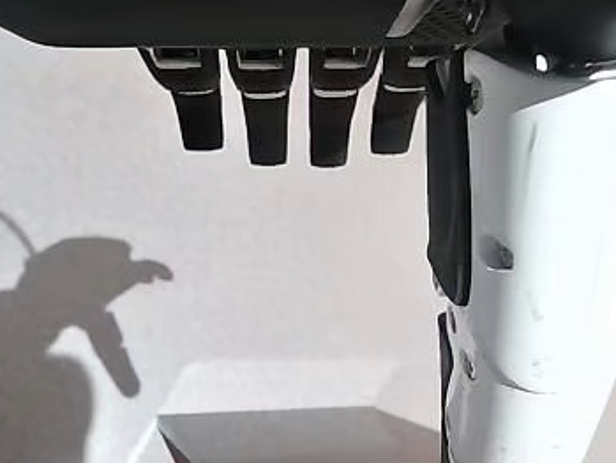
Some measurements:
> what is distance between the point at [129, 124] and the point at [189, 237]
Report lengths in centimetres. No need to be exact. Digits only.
15
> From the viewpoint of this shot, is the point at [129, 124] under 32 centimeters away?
No.
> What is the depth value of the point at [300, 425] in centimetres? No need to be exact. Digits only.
58
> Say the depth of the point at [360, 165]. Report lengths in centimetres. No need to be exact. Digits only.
78
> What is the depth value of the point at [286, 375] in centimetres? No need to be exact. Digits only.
66
